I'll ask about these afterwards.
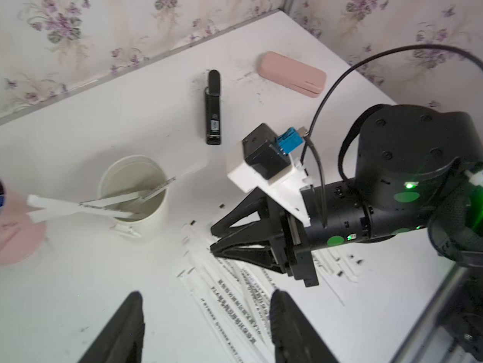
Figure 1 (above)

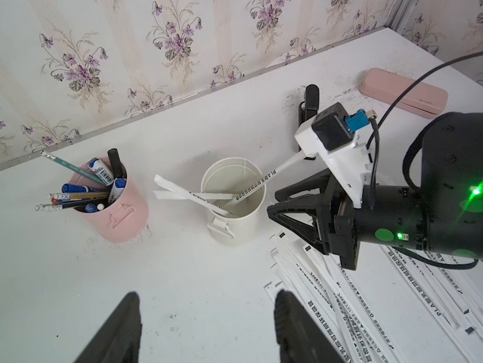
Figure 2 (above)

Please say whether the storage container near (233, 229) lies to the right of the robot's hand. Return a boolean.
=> True
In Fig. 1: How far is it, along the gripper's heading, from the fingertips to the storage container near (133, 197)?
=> That'd be 259 millimeters.
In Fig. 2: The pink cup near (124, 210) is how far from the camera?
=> Estimated at 388 millimeters.
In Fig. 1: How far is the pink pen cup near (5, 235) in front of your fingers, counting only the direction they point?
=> 194 millimeters from the fingertips.
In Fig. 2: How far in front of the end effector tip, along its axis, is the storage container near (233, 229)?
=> I'd say 224 millimeters.
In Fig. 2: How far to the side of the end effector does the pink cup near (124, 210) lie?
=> 134 millimeters to the left, roughly.
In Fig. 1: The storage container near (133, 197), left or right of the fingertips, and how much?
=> It comes to 120 millimeters to the left.
